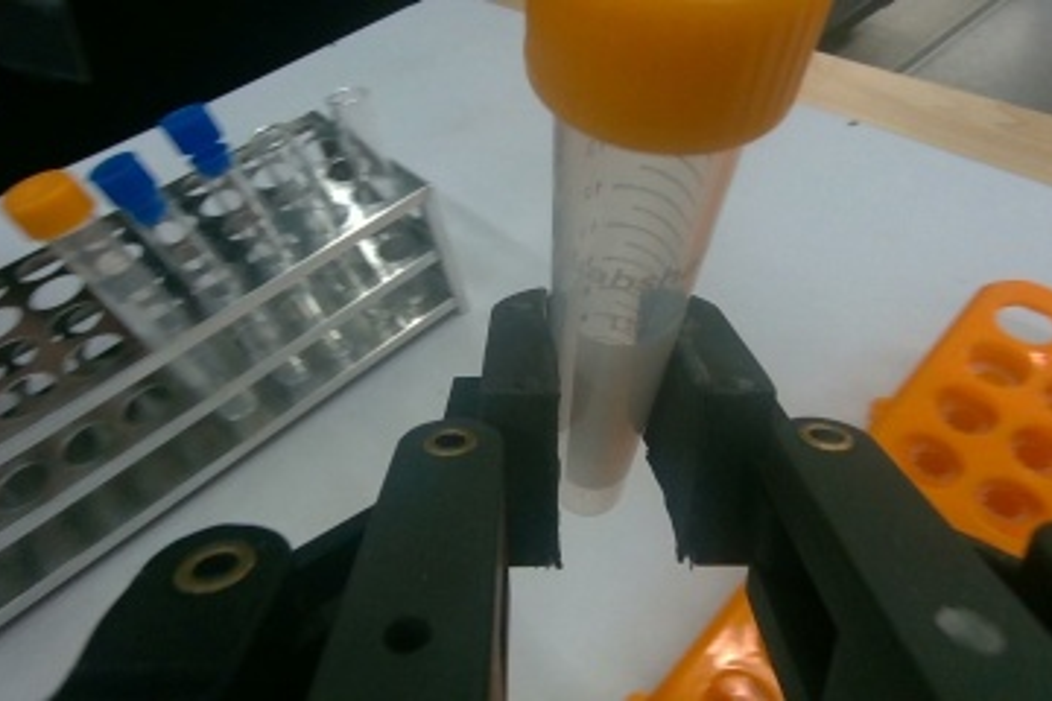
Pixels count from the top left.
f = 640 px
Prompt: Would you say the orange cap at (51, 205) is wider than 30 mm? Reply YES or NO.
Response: NO

